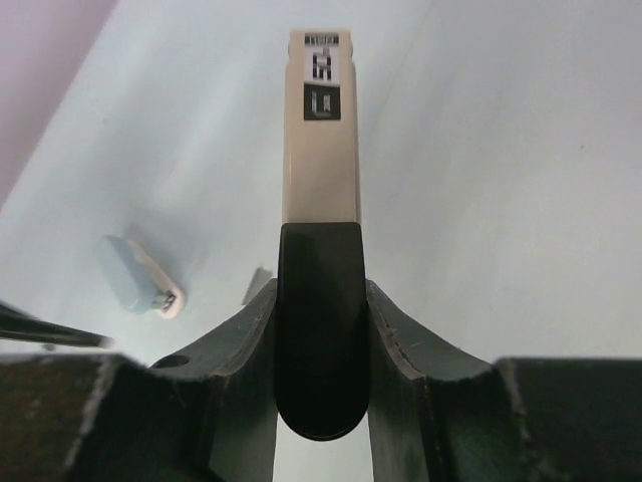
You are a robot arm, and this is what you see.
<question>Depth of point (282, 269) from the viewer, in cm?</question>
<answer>13.1 centimeters</answer>
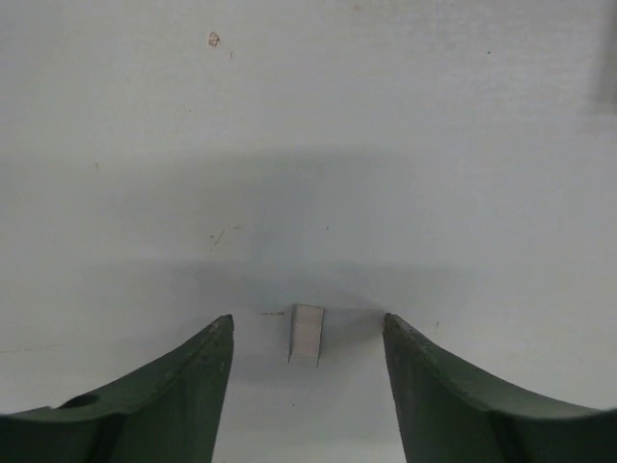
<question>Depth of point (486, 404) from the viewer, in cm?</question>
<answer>6.5 centimeters</answer>
